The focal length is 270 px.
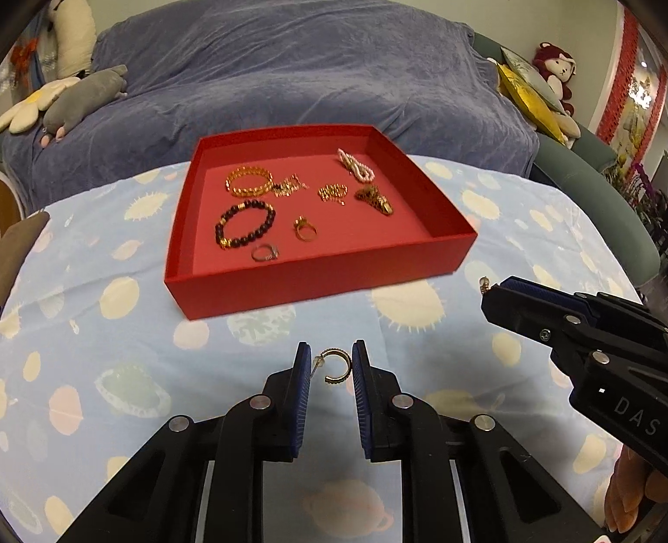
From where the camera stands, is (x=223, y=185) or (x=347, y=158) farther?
(x=347, y=158)

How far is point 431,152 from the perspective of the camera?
2.625 ft

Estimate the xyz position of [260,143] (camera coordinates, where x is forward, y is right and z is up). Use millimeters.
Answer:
(319, -97, 171)

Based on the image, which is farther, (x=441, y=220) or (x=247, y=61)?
(x=247, y=61)

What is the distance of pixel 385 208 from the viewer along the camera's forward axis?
28.1cm

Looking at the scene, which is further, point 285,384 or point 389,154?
point 389,154

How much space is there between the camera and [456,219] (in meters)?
0.225

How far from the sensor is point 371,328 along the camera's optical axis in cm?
19.5

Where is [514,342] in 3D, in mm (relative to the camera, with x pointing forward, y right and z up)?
(198, 164, -62)

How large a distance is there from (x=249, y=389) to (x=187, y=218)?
0.514ft

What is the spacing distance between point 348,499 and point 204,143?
1.275 ft

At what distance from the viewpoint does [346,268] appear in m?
0.186

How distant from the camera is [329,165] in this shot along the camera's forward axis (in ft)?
1.124

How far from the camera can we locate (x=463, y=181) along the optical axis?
375 millimetres

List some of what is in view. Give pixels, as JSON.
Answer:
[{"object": "small gold hoop earring", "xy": [335, 366]}]

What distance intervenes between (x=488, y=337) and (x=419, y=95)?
0.905 m

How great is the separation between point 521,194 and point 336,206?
36.6cm

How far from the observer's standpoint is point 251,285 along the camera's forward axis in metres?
0.170
